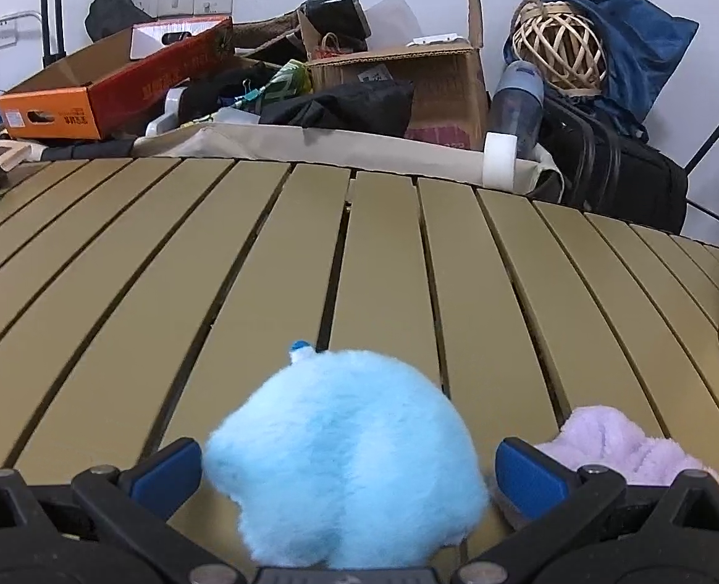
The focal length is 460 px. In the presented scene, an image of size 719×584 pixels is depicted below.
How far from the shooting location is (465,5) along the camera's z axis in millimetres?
823

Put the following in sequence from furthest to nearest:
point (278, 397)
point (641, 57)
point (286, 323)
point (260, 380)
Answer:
point (641, 57) > point (286, 323) > point (260, 380) > point (278, 397)

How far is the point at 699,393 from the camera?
0.729ft

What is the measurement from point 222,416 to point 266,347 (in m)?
0.048

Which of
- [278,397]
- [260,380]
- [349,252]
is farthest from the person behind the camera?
[349,252]

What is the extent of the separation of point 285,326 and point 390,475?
13.0cm

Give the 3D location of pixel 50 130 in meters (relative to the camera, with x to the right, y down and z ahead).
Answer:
(-0.409, -0.226, 0.489)

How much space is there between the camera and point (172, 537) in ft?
0.215

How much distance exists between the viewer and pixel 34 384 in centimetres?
17.9

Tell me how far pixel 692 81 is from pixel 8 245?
133.5cm

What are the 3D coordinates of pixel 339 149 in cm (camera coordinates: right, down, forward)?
(-2.1, -15.1, 47.4)

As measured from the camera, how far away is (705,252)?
427mm

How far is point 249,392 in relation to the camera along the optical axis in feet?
0.641

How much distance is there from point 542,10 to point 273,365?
0.873 metres

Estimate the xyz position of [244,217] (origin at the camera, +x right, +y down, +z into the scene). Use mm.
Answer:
(-87, -58, 342)

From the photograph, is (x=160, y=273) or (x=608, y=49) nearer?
(x=160, y=273)

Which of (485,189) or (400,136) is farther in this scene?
(400,136)

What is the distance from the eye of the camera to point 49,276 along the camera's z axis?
0.835 feet

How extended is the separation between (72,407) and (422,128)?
0.532m

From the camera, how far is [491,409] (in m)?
0.202

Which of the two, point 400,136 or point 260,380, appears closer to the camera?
point 260,380

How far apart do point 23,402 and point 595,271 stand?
1.269ft

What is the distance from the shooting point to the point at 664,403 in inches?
8.40
